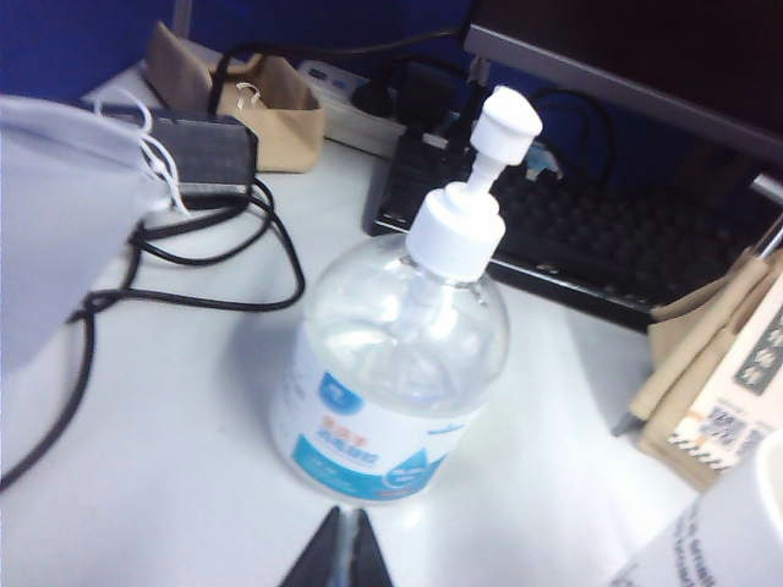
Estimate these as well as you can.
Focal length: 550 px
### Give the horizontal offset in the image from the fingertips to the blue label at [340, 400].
14 mm left

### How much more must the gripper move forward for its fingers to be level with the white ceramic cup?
36 mm

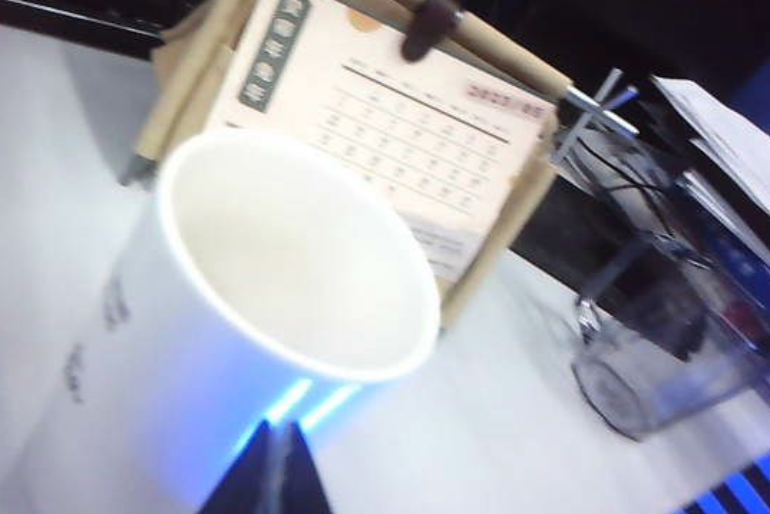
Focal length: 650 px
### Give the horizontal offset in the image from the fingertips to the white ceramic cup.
17 mm left

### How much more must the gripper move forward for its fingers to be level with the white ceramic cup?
111 mm

